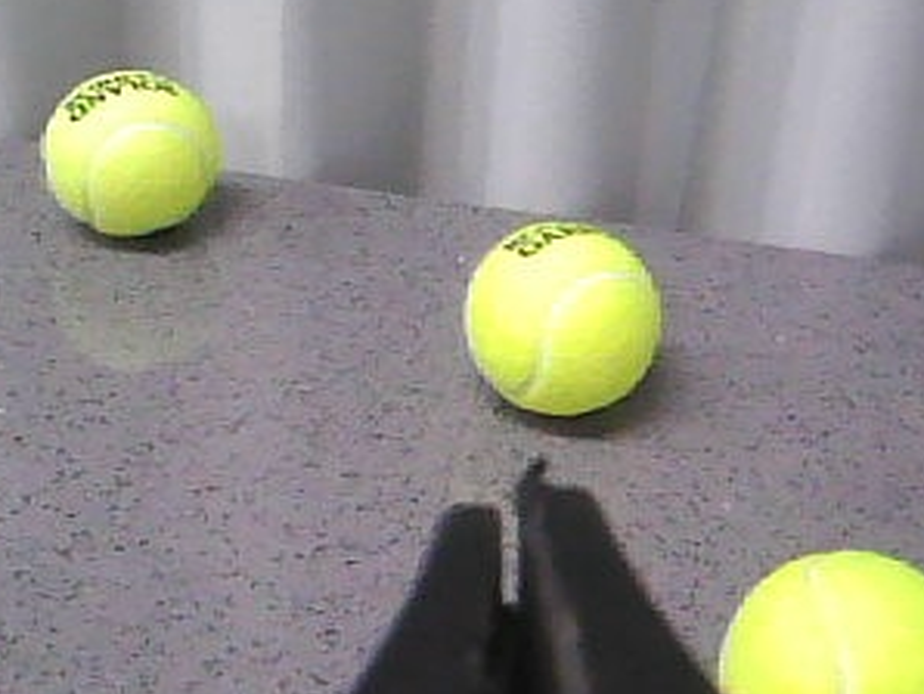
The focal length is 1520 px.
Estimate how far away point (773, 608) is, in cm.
37.3
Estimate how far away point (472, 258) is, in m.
0.633
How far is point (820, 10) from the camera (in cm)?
64.4
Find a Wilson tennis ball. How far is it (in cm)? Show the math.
Position in the image: (125, 144)
Edge pixels: (44, 154), (218, 154)
Size in pixels = 218 − 44 = 174 px
Actual size ≈ 6.7 cm
Distance from the camera = focal length × actual size / size in pixels = 1520 × 6.7 / 174 = 58.5 cm
